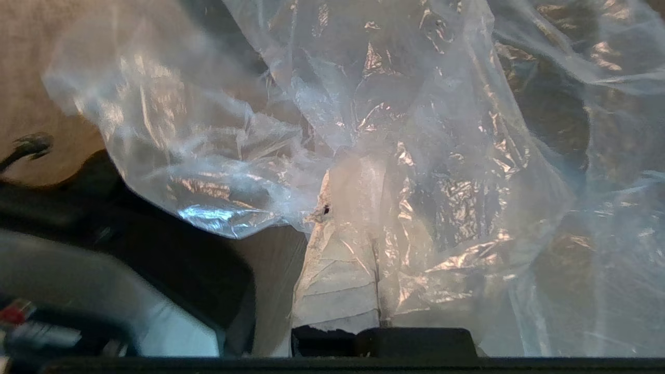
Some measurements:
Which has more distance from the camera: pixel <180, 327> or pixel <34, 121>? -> pixel <34, 121>
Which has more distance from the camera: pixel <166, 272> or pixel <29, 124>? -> pixel <29, 124>
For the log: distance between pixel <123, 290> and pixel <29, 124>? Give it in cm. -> 39.9
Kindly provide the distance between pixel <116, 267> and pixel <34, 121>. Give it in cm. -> 38.5
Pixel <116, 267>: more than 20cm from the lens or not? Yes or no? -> Yes
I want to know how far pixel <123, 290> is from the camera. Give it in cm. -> 36.6
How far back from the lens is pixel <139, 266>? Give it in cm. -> 36.2
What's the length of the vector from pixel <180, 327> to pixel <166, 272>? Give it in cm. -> 6.9
